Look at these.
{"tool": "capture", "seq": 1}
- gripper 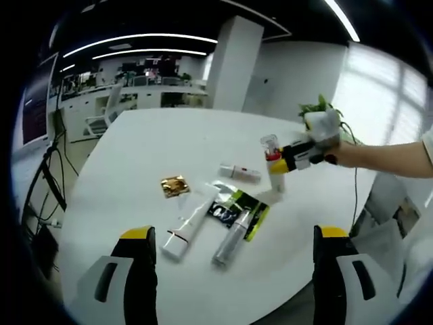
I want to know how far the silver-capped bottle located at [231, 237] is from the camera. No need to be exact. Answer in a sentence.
Its depth is about 22 centimeters.
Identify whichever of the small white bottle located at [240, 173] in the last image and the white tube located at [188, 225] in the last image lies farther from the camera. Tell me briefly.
Probably the small white bottle.
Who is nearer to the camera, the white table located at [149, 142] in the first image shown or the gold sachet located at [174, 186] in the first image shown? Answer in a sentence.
The gold sachet sits closer.
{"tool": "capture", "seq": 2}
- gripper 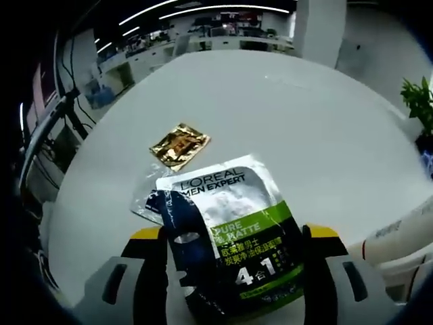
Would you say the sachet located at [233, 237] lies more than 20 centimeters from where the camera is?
No.
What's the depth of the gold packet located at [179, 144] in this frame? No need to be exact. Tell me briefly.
18 centimeters, roughly.
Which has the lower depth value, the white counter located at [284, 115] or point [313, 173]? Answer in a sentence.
That's point [313, 173].
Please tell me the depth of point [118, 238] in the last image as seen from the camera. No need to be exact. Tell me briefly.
Around 11 centimeters.
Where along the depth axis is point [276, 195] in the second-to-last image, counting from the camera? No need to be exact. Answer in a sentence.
Point [276, 195] in the second-to-last image sits about 39 centimeters away.
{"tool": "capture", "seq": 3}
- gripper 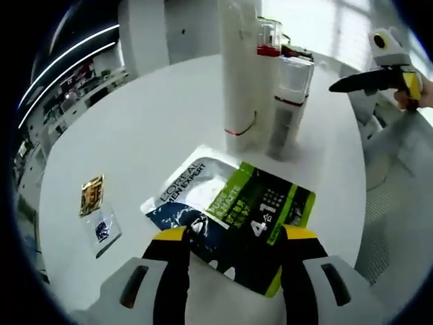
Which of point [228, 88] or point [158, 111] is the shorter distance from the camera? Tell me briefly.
Point [228, 88], I think.
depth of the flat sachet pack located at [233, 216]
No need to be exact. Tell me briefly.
Approximately 13 centimeters.
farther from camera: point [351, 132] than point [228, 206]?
Yes.
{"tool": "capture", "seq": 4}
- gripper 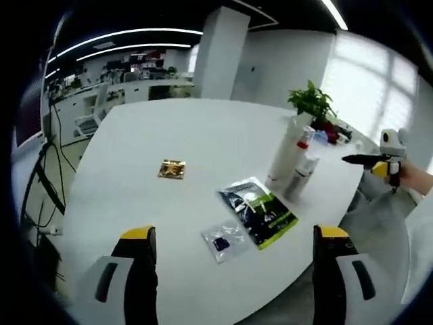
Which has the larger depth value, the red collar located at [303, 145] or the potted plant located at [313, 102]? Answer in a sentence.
It's the potted plant.
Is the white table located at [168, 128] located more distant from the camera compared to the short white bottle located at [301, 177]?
Yes.
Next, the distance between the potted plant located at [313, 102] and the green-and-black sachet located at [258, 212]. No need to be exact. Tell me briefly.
Approximately 102 centimeters.
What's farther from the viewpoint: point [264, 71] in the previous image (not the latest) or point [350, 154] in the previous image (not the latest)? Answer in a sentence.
Point [350, 154] in the previous image (not the latest), it's more distant.
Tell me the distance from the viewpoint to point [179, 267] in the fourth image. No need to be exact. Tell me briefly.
Depth: 16 centimeters.
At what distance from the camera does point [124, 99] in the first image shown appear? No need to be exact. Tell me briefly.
Somewhere near 322 centimeters.
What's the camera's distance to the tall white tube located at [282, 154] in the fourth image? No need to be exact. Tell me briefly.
29 centimeters, roughly.
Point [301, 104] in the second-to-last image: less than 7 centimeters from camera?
No.
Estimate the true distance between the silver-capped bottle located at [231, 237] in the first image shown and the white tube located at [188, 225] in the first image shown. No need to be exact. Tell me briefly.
Straight line: 8 centimeters.
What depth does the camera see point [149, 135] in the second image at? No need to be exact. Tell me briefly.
Around 20 centimeters.
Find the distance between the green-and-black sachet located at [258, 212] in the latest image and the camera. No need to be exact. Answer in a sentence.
It's 28 centimeters away.
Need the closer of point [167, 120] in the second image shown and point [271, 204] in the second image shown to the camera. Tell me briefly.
Should be point [271, 204] in the second image shown.
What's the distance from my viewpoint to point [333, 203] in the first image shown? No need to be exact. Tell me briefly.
Looks like 41 centimeters.
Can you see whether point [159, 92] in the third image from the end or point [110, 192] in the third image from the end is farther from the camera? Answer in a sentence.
Point [159, 92] in the third image from the end is further away.
